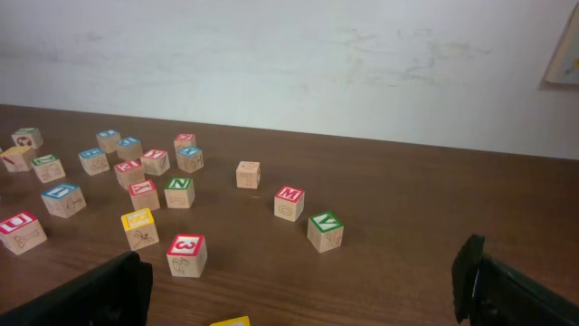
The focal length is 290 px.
Question: If you sort the block at pixel (187, 249) and the cube at pixel (324, 225) by x ascending, which is at index 0, the cube at pixel (324, 225) or the block at pixel (187, 249)?
Answer: the block

Question: After a 90-degree counterclockwise rotation of the image, is the block at pixel (187, 249) positioned above or below the cube at pixel (324, 225)?
Answer: below

